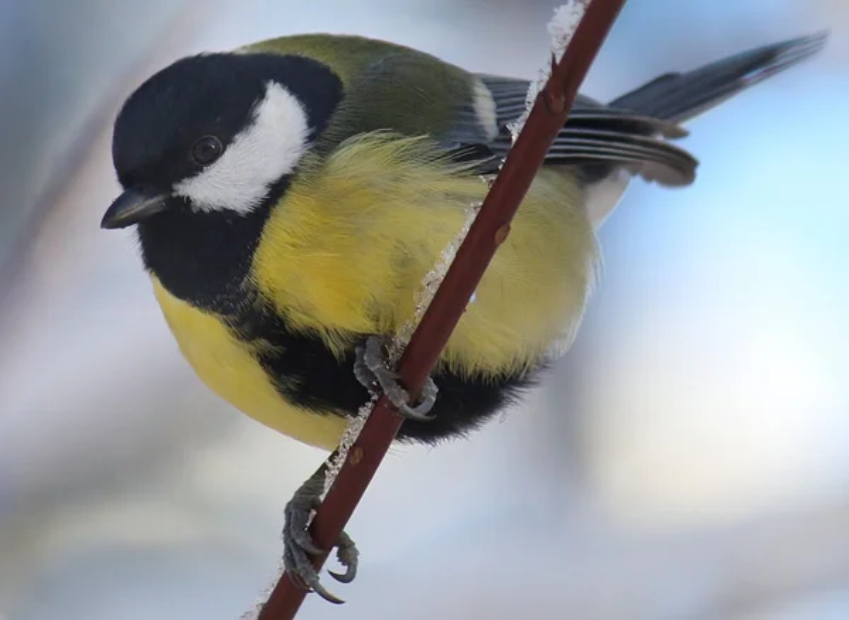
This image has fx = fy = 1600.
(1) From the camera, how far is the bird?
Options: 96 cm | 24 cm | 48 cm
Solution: 24 cm
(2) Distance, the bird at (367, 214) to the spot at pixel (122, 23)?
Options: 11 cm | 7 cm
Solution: 11 cm
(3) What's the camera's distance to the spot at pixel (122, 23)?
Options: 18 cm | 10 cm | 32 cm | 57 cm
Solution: 32 cm
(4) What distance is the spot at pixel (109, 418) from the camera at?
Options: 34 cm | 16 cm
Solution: 34 cm
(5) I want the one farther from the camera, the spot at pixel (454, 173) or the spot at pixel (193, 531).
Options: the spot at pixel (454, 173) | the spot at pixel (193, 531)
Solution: the spot at pixel (193, 531)
